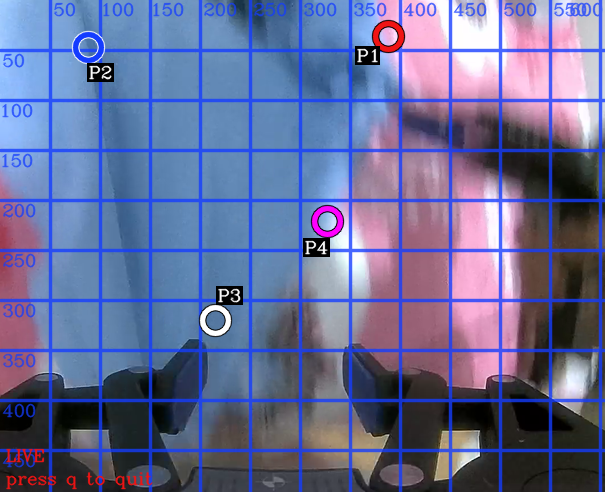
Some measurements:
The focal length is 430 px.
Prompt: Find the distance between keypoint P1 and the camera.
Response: Approximately 0.362 meters

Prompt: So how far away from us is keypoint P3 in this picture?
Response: Approximately 0.248 meters

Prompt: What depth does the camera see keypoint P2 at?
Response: Approximately 0.197 meters

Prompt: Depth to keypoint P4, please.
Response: Approximately 0.308 meters

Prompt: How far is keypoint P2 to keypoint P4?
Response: Approximately 0.198 meters

